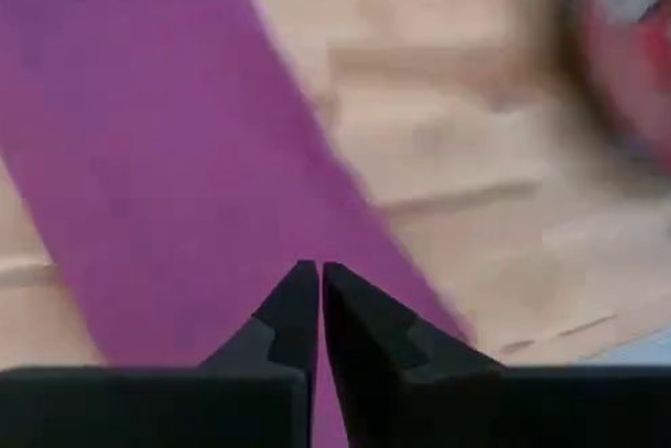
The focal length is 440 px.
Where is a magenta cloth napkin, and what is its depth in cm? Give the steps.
Pixel: (187, 188)
Endpoints: (51, 253), (301, 96)
Size in pixels = sqrt((301 - 51)^2 + (253 - 96)^2) = 295 px
True size: about 12.4 cm
Distance = focal length * true size / size in pixels = 440 * 12.4 / 295 = 18.5 cm
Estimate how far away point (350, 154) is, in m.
0.210
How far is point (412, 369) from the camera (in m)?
0.057
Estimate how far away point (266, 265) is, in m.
0.189
